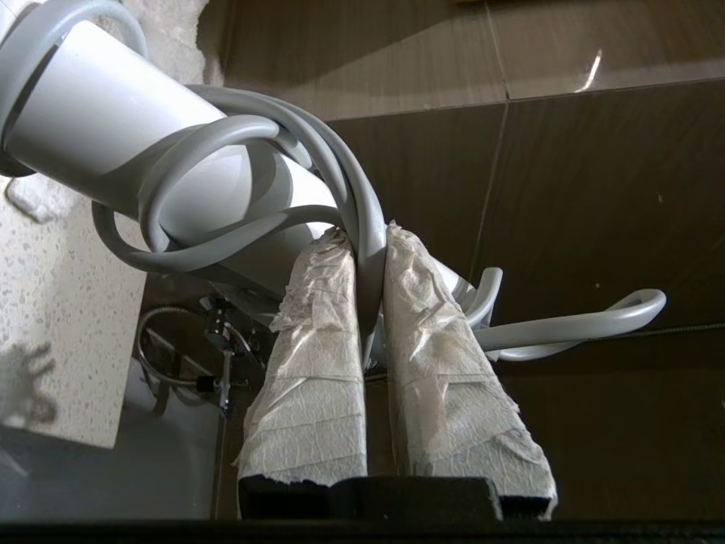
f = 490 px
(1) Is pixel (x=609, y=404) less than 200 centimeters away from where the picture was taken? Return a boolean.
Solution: true
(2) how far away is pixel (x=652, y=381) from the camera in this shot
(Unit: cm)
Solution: ~110.2 centimeters
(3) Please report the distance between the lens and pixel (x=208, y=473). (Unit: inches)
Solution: ~40.1 inches
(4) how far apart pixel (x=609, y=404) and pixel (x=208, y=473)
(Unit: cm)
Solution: ~88.1 centimeters
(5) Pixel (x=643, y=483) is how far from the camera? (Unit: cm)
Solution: ~102.3 centimeters
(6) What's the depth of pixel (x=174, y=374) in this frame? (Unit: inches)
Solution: ~34.3 inches
